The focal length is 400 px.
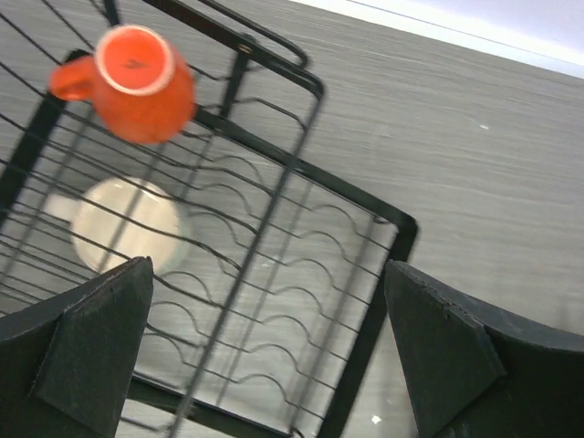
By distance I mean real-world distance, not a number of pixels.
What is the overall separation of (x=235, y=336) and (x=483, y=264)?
1.150ft

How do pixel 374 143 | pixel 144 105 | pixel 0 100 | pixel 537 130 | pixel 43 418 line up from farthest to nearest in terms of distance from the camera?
pixel 537 130, pixel 374 143, pixel 0 100, pixel 144 105, pixel 43 418

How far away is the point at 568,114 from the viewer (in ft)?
1.99

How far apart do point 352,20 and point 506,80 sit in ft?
0.81

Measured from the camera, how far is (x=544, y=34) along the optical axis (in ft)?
1.81

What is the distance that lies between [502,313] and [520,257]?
544mm

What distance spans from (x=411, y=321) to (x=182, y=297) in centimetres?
34.1

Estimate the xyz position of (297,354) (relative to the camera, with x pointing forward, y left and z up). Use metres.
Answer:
(0.457, -0.006, -0.157)

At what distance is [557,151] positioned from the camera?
596mm

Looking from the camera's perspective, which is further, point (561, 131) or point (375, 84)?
point (561, 131)

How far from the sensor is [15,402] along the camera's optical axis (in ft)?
0.23

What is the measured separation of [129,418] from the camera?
0.42m

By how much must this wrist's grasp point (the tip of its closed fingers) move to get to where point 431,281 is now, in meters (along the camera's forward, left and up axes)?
(-0.030, -0.051, 0.000)

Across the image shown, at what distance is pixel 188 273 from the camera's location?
0.42 m

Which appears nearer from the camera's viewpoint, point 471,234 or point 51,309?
point 51,309

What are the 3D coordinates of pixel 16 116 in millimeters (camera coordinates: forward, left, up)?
(407, 296, 110)

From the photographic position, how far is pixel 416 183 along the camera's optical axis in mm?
530

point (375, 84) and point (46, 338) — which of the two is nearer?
point (46, 338)

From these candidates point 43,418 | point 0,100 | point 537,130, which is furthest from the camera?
point 537,130

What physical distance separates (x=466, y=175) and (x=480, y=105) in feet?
0.34

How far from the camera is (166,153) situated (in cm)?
42.7

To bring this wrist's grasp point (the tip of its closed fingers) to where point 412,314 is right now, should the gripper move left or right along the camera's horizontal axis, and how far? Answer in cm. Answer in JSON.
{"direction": "right", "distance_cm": 4.6}

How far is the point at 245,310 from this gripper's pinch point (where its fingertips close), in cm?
30.6

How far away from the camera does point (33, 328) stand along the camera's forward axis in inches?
3.11

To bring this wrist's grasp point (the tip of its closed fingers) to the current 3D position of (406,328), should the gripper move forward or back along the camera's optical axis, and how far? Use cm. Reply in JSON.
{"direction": "back", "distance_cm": 2.0}

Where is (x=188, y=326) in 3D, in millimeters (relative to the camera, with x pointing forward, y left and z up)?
(422, 113, -116)

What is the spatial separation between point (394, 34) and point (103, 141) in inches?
15.66
